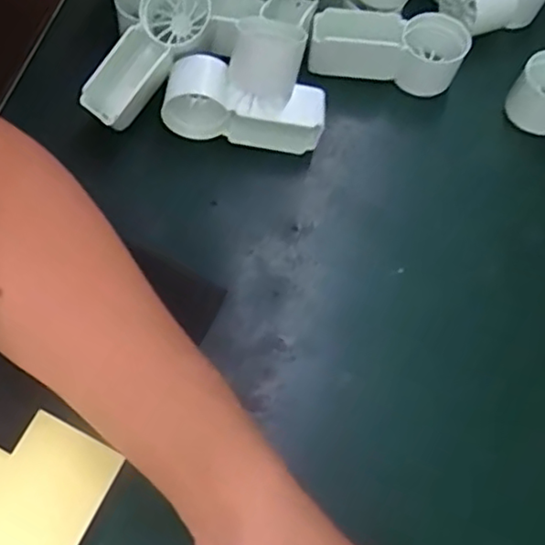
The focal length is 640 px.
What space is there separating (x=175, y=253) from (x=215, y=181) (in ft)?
0.168

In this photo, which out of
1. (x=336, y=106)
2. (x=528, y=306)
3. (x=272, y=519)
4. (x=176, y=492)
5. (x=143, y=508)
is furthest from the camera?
(x=336, y=106)

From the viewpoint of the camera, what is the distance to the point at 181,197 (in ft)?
1.218

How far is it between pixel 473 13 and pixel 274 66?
0.147 meters

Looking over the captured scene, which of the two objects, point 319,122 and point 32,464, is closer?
point 32,464

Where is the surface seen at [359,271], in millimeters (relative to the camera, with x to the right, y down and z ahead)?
(47, -1, 364)

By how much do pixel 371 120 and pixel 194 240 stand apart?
0.144 meters

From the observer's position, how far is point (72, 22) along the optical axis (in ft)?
1.315

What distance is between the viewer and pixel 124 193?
0.372 m

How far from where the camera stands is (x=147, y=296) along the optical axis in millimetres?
282

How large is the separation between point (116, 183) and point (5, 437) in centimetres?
15.7

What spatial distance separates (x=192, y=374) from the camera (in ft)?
0.858

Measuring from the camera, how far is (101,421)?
0.273 m

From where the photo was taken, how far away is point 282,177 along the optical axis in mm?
391

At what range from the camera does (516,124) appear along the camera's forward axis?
418 mm

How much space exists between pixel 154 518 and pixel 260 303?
123 mm

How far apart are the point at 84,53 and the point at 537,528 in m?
0.377

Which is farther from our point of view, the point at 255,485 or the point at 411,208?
the point at 411,208

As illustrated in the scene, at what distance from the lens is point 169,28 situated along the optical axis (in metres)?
0.380

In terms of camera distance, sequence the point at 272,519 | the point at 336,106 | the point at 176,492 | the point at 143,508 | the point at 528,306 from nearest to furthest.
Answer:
1. the point at 272,519
2. the point at 176,492
3. the point at 143,508
4. the point at 528,306
5. the point at 336,106

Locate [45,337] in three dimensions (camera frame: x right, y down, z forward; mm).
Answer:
(-99, 28, 267)

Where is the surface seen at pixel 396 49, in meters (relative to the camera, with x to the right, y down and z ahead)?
(0.074, -0.136, 0.400)

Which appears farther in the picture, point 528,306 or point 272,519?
point 528,306
